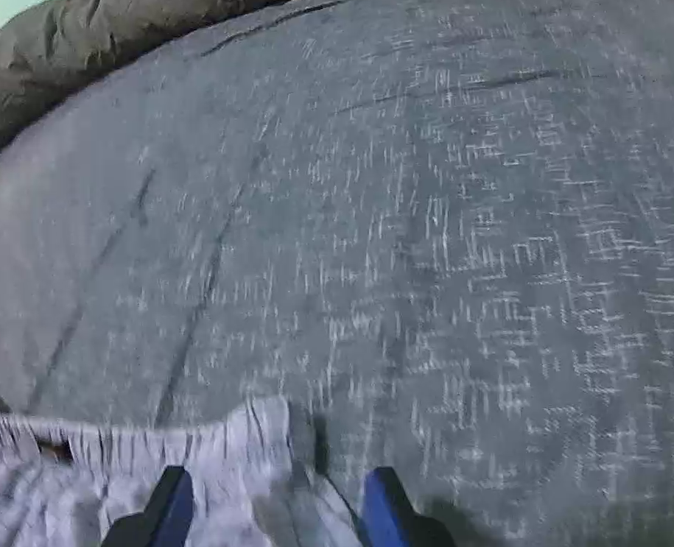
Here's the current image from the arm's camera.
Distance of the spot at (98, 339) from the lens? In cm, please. approximately 24.9 cm
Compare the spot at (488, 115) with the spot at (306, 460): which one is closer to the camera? the spot at (306, 460)
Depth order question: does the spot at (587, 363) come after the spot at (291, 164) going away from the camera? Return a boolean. false
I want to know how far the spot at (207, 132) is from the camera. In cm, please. approximately 37.5 cm
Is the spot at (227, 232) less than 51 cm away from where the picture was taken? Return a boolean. true
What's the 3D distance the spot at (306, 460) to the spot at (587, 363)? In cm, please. approximately 11.2 cm
